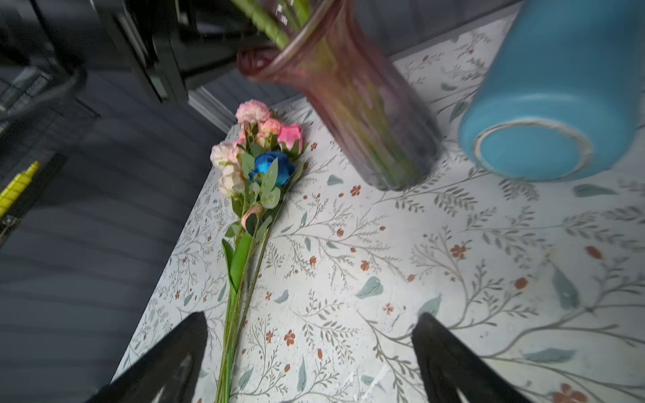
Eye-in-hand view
(1) As a shutter curtain closes across the frame starting from the right, which is hidden last, the vase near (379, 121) or the dark blue rose near (263, 161)?
Solution: the dark blue rose
(2) Does the pale rose near (252, 112) sit sideways between the vase and the image's left edge?
Solution: yes
